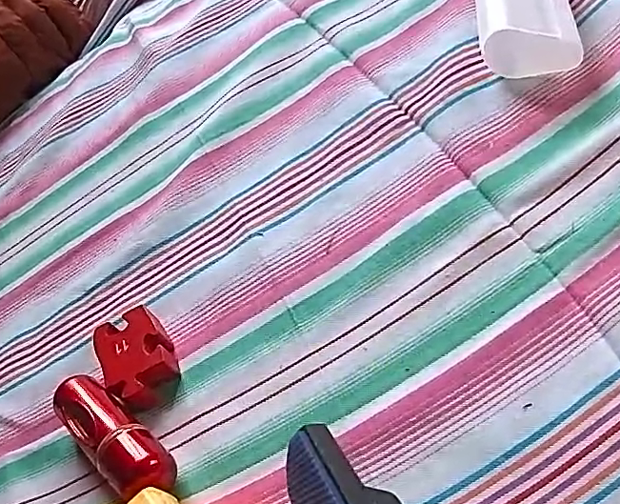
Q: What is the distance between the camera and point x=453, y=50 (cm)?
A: It's 29.8 centimeters away.
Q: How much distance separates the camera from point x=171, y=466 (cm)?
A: Roughly 21.1 centimeters from the viewpoint.
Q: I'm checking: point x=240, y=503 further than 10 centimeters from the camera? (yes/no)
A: yes
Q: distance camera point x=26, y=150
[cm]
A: 39.9 centimeters.
